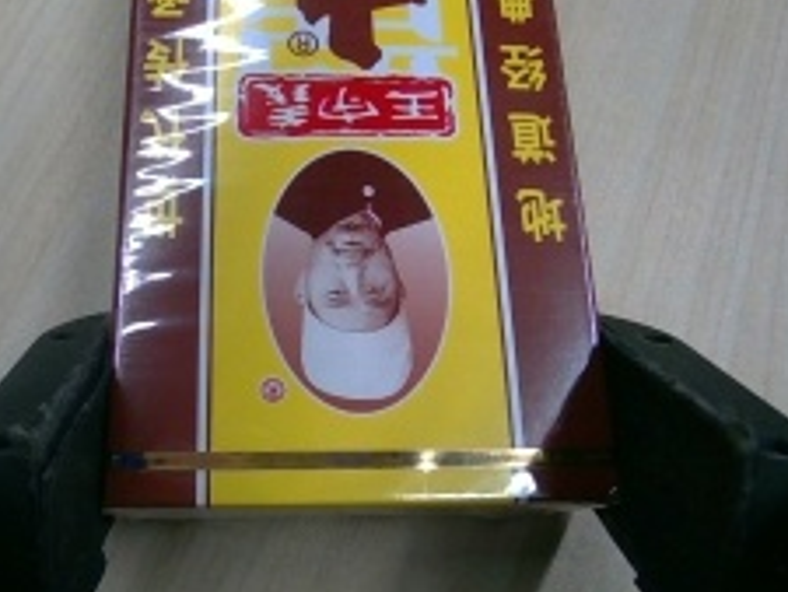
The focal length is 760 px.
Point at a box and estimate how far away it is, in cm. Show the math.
Location: (358, 331)
Edge pixels: (120, 204), (579, 204)
Span in pixels = 579 − 120 = 459 px
Actual span ≈ 5.1 cm
Distance from the camera = focal length × actual span / span in pixels = 760 × 5.1 / 459 = 8.4 cm
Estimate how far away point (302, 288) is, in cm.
8.1
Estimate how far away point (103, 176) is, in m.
0.121
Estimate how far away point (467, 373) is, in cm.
7.8
